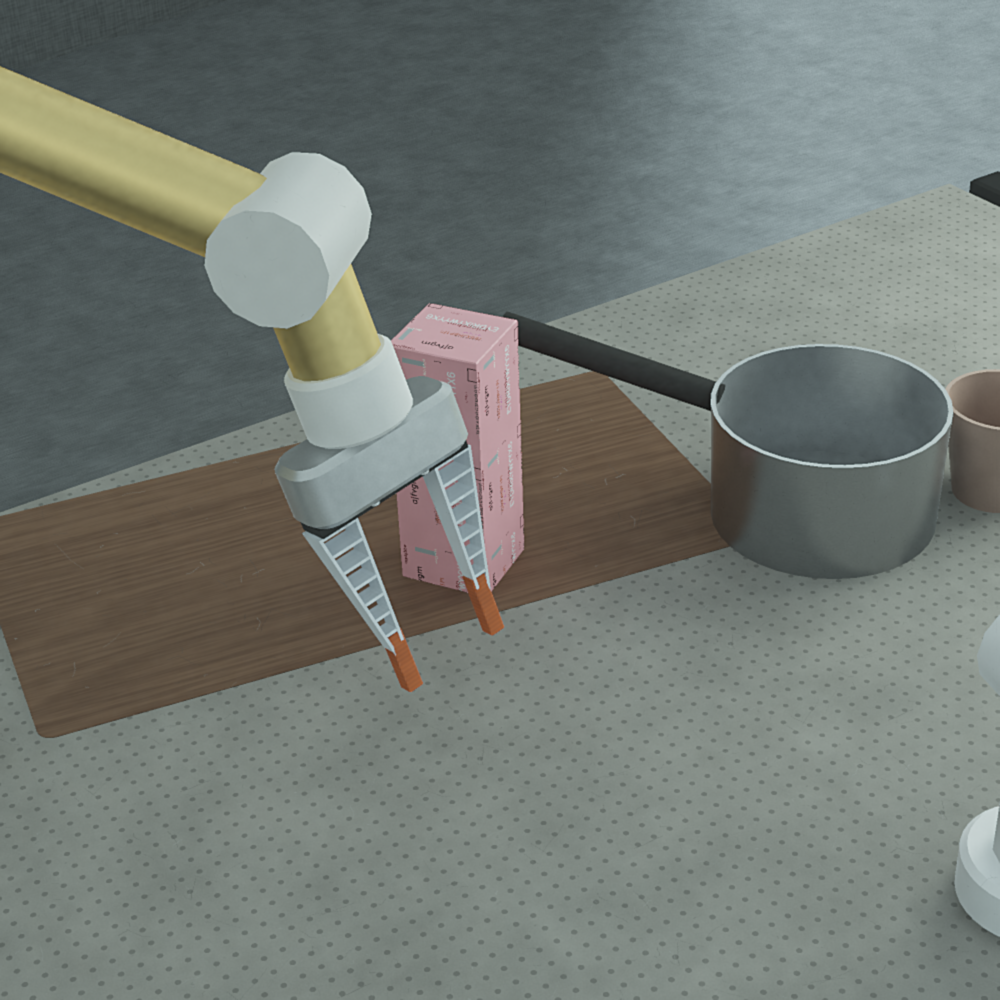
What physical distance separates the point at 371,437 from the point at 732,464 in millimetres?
406

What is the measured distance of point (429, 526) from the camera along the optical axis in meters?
1.326

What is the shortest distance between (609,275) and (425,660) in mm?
1865

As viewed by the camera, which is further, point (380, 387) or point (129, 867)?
point (129, 867)

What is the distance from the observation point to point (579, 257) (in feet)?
10.276

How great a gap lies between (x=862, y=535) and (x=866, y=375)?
160 mm

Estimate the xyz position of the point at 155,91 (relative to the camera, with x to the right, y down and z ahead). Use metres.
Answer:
(-0.684, -0.811, 3.794)

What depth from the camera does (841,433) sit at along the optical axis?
4.802 feet

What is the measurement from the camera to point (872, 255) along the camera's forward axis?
1.757 meters

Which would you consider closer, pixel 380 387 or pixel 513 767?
pixel 380 387

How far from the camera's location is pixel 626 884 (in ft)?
3.630

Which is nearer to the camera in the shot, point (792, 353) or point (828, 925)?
point (828, 925)

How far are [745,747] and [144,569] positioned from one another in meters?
0.461

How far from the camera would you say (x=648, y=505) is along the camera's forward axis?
1.428 m

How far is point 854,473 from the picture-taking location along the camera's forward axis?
1292 millimetres

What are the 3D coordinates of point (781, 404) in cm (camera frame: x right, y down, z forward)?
(21.4, -7.2, 145.0)

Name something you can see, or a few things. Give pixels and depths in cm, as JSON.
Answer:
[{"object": "pot", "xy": [809, 425], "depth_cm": 146.4}]

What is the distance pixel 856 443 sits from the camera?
4.800 feet
